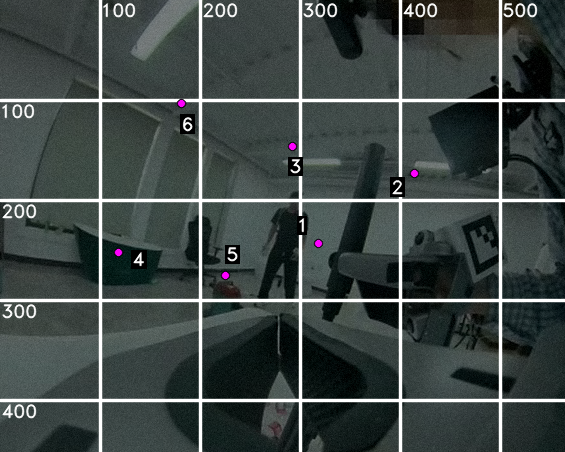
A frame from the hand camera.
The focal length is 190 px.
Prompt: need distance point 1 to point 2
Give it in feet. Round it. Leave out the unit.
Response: 9

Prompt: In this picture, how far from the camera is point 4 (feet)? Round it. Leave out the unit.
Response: 7

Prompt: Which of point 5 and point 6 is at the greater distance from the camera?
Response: point 5

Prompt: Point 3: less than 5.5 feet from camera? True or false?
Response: false

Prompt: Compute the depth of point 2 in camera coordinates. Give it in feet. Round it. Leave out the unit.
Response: 13

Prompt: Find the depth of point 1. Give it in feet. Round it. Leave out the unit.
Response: 16

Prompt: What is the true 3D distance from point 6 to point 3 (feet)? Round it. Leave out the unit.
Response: 7

